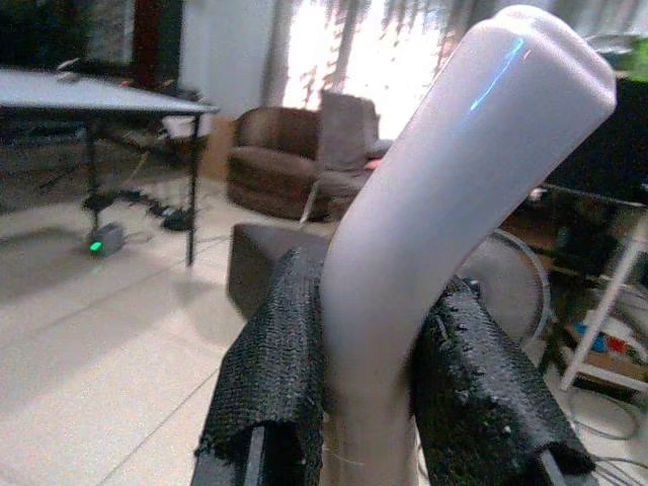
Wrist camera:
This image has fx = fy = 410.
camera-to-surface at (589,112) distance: 63 millimetres
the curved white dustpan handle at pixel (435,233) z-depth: 67 millimetres
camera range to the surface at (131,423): 914 millimetres
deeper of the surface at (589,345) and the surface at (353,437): the surface at (589,345)
